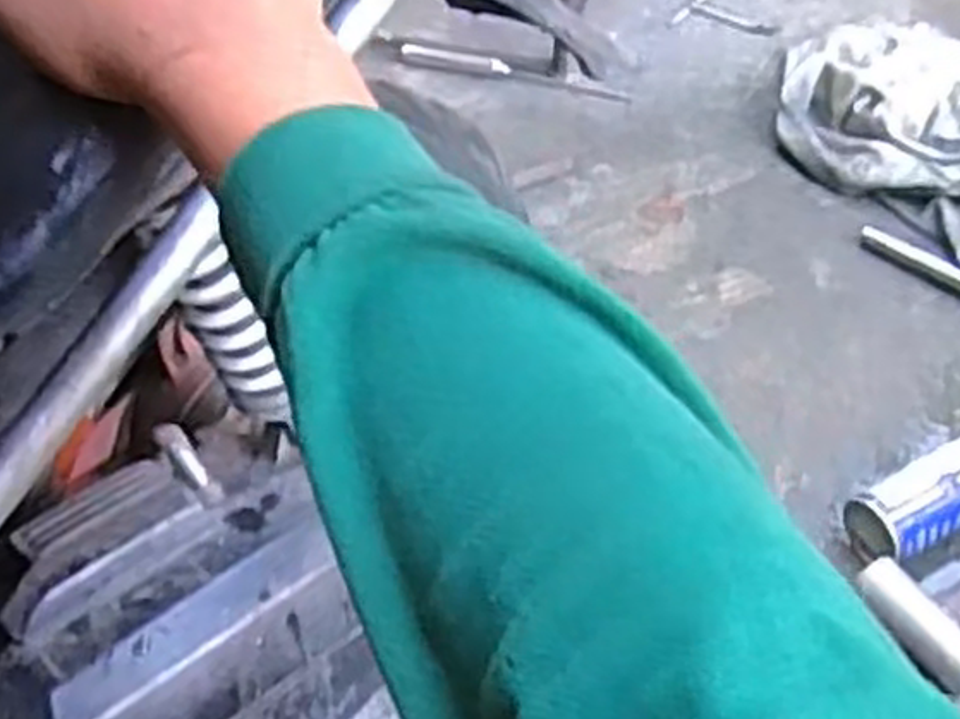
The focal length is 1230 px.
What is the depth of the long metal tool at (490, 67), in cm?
156.2
